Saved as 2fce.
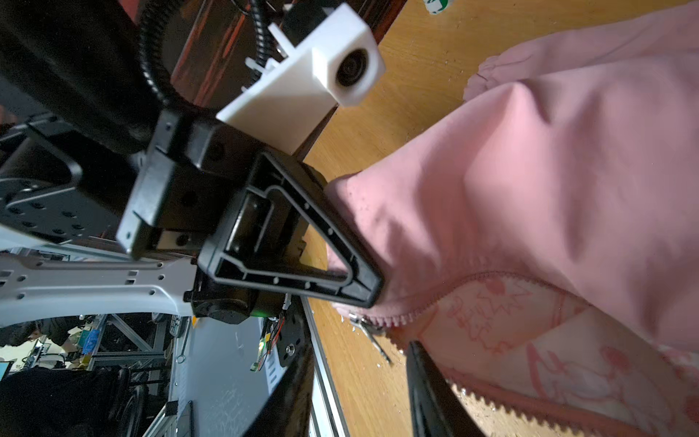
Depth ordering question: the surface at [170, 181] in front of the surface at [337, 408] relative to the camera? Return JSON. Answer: {"result": true}
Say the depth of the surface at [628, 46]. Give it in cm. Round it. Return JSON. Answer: {"result_cm": 20}
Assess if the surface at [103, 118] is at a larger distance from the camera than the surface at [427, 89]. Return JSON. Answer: {"result": false}
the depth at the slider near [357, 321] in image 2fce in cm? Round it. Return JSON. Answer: {"result_cm": 11}
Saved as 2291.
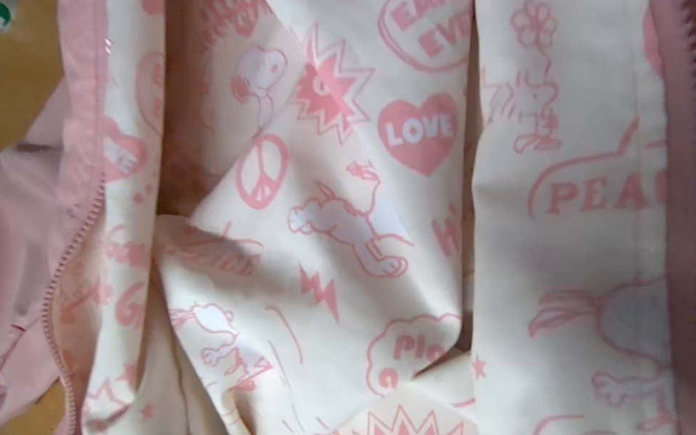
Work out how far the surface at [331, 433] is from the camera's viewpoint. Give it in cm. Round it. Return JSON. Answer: {"result_cm": 19}
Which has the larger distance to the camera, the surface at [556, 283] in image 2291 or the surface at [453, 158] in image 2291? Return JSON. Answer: {"result": "surface at [453, 158] in image 2291"}
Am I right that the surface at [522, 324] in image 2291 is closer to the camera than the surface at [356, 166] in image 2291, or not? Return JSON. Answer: {"result": true}
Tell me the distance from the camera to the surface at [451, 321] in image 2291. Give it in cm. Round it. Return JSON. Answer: {"result_cm": 17}
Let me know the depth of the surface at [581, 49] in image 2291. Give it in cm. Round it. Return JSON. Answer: {"result_cm": 15}
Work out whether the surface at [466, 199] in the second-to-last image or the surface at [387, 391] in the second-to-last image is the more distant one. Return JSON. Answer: {"result": "surface at [387, 391] in the second-to-last image"}
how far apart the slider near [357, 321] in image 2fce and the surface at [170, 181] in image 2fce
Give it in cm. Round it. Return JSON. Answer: {"result_cm": 10}
